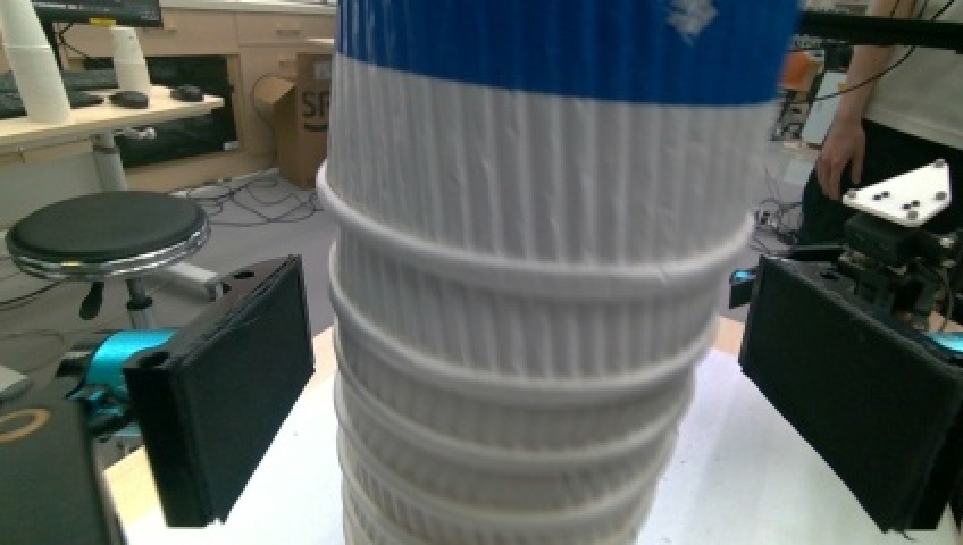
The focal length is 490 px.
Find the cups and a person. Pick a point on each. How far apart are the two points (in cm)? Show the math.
Cups: pixel (523, 284), depth ≈ 6.8 cm
Person: pixel (868, 126), depth ≈ 107.7 cm
Gap in the image plane ≈ 90.6 cm
Depth gap = 107.7 − 6.8 = 100.9 cm
Total distance = √(gap in the image plane² + depth gap²) = √(90.6² + 100.9²) = 135.6 cm
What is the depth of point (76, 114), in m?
1.15
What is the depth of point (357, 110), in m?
0.07
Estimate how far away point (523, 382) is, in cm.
7.6
